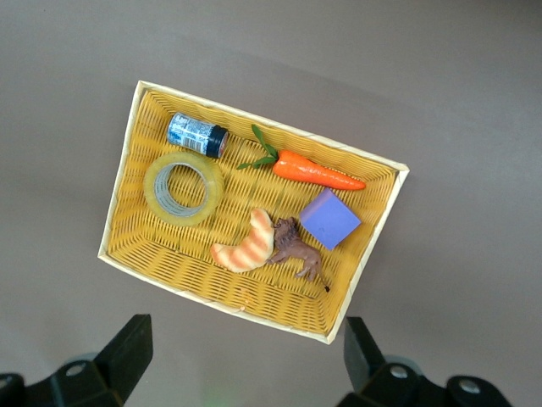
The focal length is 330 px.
**how about pixel (483, 195), is it farther than 20 cm from the camera**
Yes.

**What depth does the camera see pixel (353, 24) at (centimeters)? Reply in plain English.**
Somewhere near 47.2 cm.

**At what distance from the camera does pixel (299, 230) appear (centimeters)? Reply in plain English.**
Approximately 52.4 cm.

**Can you tell if pixel (406, 41) is more than 20 cm away from the camera?**
Yes.

